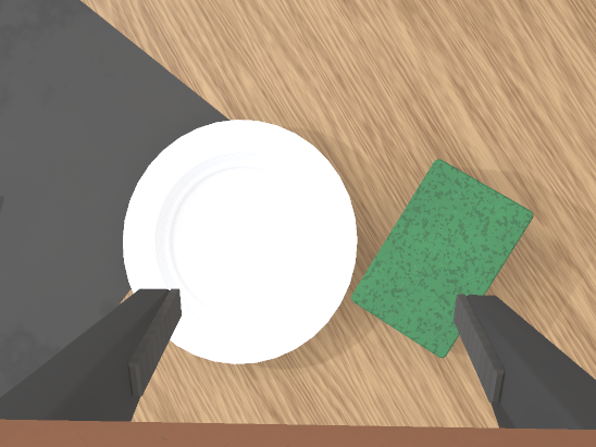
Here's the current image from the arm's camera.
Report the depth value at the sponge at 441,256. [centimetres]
32.3 cm.

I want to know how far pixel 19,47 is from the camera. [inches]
16.8 in.

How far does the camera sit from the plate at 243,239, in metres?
0.377 m.

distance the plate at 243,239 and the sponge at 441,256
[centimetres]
13.9 cm.

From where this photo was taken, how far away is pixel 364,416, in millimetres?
358 mm.

